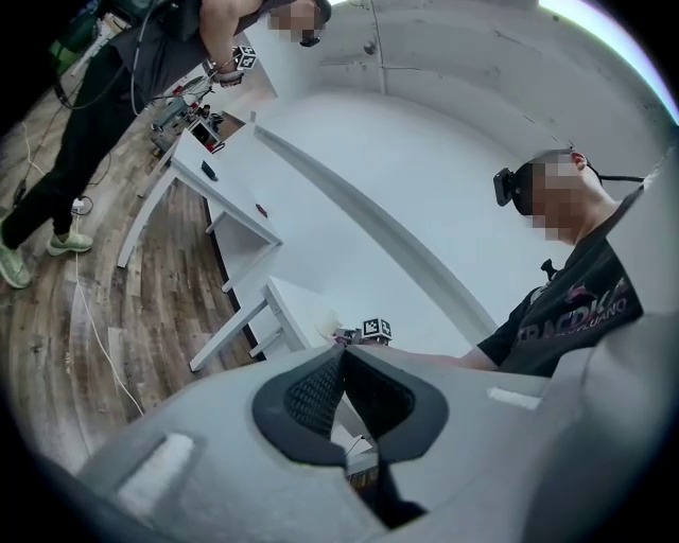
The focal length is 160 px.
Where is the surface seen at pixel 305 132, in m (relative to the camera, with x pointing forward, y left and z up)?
(1.567, 0.439, 1.626)

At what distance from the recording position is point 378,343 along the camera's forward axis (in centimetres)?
46.9

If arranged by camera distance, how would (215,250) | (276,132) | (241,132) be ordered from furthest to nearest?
(241,132), (276,132), (215,250)

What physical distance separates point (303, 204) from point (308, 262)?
584 millimetres

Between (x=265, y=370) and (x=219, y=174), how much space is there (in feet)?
4.458

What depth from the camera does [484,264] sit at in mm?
815

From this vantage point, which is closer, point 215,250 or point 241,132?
point 215,250

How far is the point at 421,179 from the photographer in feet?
3.531

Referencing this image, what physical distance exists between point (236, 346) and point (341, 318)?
815mm

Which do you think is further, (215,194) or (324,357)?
(215,194)

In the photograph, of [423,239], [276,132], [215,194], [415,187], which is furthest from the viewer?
[276,132]

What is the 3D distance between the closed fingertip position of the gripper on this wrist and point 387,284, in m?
0.999

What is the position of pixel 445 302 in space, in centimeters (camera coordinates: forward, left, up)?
(93.8, -67.7, -23.2)

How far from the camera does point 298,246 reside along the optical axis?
1288mm

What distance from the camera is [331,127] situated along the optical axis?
58.87 inches

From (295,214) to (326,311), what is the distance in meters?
0.937

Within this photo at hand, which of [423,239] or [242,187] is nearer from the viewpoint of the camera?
[423,239]

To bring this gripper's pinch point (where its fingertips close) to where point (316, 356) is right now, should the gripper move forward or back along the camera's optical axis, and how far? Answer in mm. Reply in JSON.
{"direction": "back", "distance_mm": 21}

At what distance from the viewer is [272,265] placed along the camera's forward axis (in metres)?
1.289

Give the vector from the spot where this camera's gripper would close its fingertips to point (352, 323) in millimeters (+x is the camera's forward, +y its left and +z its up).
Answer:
(919, -65, -321)

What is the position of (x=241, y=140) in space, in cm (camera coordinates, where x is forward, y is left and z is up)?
(219.6, 183.1, 232.5)

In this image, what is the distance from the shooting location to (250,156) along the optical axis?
6.278 feet

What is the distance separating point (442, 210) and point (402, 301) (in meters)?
0.690

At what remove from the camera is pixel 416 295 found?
99.7 centimetres

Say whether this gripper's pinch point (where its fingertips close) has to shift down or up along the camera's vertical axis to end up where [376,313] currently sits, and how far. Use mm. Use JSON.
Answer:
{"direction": "down", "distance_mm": 248}

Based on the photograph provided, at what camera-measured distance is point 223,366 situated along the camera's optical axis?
78.9 centimetres

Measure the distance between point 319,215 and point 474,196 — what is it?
1252 mm
